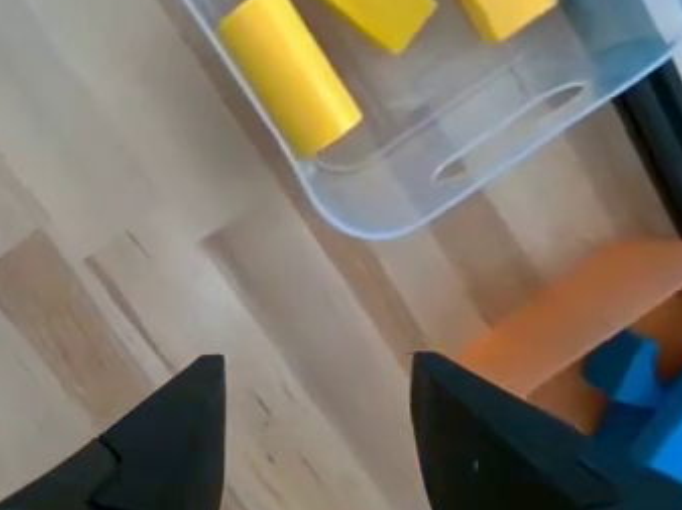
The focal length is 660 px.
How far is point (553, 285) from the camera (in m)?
0.307
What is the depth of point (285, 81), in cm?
24.5
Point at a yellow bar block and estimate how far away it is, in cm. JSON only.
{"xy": [263, 33], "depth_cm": 24.0}
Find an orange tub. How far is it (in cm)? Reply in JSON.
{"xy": [662, 285], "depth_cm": 24.5}
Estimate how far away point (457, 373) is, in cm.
9.5
